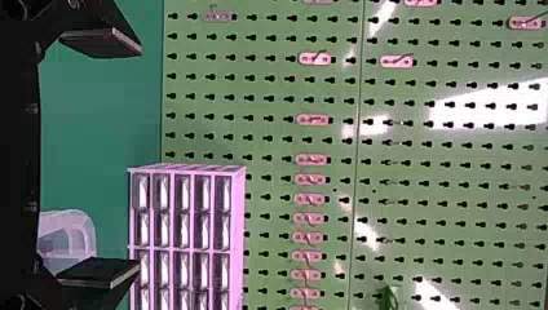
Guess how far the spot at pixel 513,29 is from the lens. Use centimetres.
Roughly 66.8 cm.
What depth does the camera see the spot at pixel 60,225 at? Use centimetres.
22.2 cm from the camera.
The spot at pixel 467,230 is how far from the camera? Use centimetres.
It's 70.3 cm away.
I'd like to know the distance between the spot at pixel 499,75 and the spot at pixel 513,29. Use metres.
The distance is about 0.113 m.
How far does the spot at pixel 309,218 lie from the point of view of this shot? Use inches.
Depth: 28.1 in.
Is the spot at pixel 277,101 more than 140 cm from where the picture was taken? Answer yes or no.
No.
